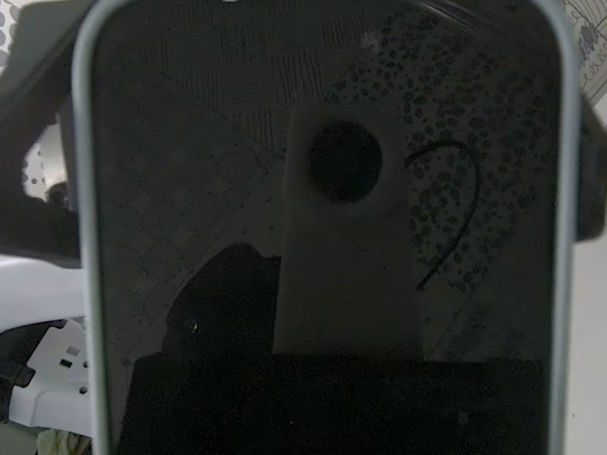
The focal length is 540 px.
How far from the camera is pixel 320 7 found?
3.20 inches

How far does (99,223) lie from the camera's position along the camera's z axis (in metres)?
0.086

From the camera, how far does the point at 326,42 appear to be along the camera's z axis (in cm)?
8.2

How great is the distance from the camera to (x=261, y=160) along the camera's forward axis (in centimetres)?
8.4

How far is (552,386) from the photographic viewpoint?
8.5 cm

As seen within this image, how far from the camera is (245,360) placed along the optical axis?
0.087 metres

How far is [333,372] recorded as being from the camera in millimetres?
86

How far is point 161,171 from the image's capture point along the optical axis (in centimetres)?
8.5

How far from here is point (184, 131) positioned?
84 millimetres
